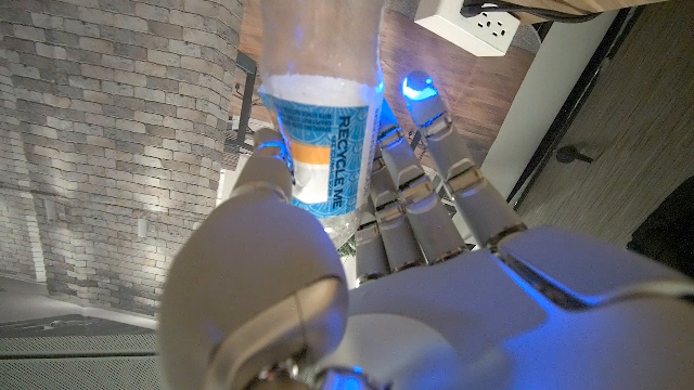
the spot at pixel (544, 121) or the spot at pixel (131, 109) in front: The spot at pixel (131, 109).
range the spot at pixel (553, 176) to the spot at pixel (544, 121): 30 centimetres.
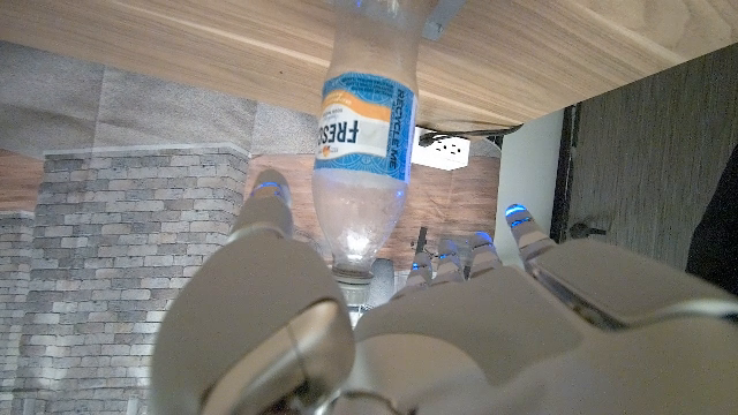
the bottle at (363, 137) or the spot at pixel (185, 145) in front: The bottle at (363, 137).
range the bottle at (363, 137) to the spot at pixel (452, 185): 51 centimetres.
